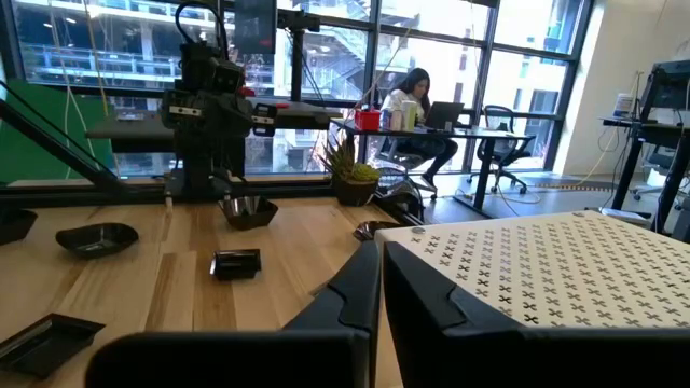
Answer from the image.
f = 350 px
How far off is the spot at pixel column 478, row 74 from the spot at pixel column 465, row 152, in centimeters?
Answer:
93.9 centimeters
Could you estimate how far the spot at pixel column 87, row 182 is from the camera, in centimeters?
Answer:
67.7 centimeters
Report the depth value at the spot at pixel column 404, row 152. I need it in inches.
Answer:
132.7 inches
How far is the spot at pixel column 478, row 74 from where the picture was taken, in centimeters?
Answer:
412.1 centimeters
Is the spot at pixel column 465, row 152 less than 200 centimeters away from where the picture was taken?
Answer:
no
